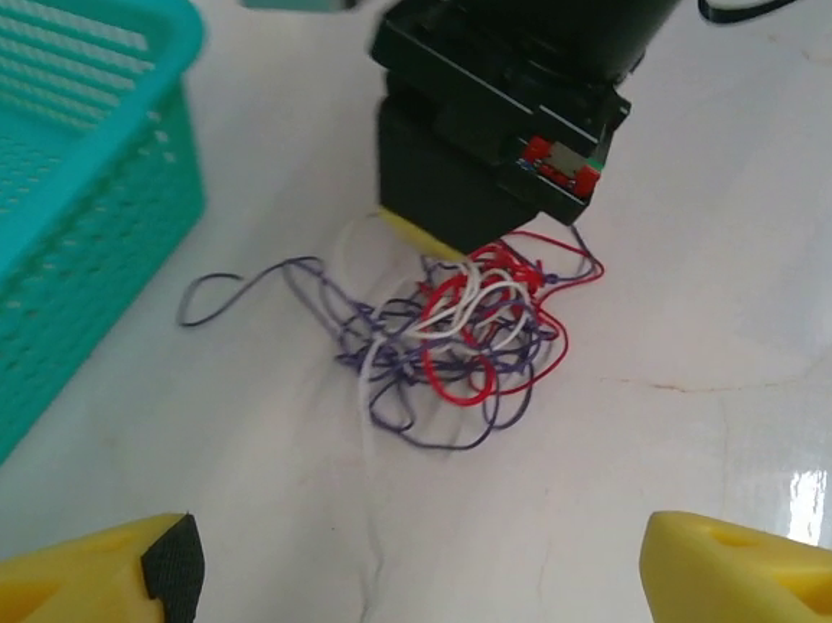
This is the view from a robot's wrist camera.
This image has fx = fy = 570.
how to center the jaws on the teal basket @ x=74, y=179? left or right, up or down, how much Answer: Left 0.126 m; up 0.033 m
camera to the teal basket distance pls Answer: Roughly 0.206 m
